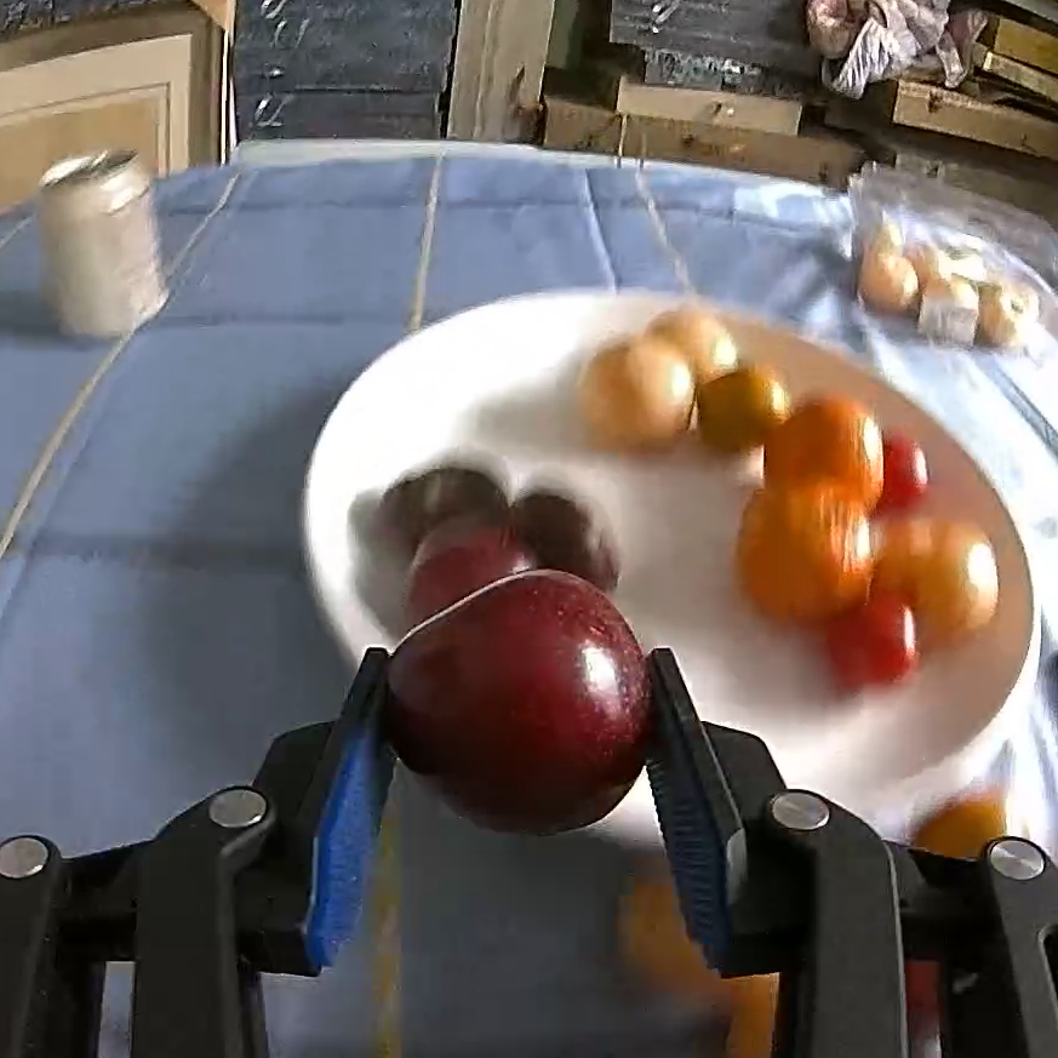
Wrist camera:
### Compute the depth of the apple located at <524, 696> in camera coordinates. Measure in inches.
Approximately 4 in.

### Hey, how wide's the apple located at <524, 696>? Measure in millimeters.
That'd be about 37 mm.

